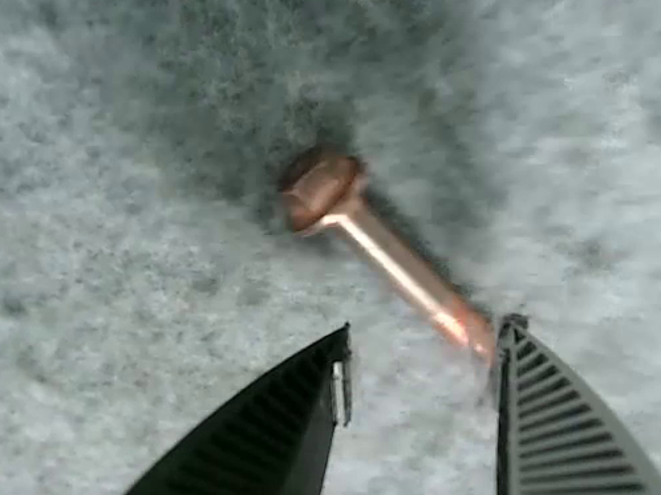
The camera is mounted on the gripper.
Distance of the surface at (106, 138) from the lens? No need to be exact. about 14 cm
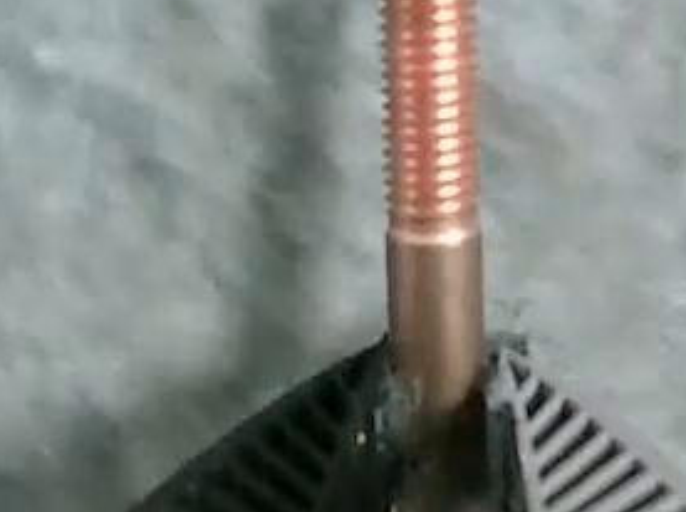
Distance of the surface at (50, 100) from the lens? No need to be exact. about 14 cm
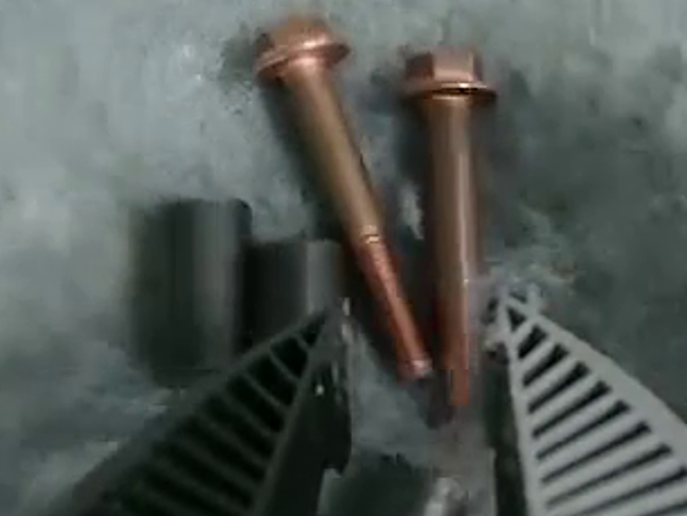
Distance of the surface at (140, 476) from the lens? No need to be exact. about 10 cm
